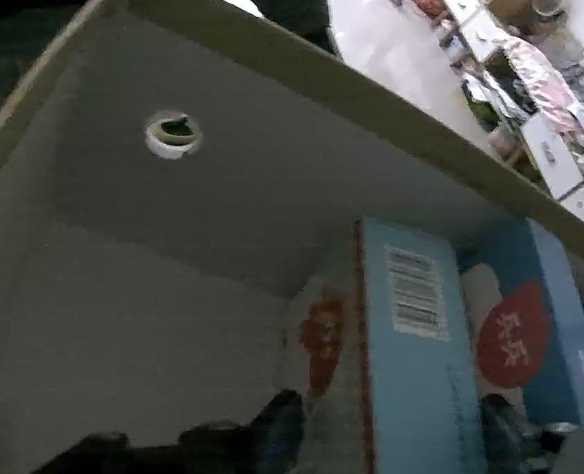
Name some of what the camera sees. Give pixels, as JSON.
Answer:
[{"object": "light blue carton", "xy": [424, 382]}, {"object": "cardboard storage box", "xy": [125, 215]}]

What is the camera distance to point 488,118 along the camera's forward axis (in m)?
2.547

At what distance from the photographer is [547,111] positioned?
6.891ft

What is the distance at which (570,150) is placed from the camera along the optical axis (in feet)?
6.445

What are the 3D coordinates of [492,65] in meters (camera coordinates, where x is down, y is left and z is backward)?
(-0.947, -1.038, -2.533)

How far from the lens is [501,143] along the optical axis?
2408 millimetres

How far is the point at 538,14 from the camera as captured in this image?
2.546 m

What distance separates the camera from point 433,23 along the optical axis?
313.0 cm

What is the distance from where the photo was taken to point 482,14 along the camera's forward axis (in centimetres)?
263.7

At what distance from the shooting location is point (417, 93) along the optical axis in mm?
2349
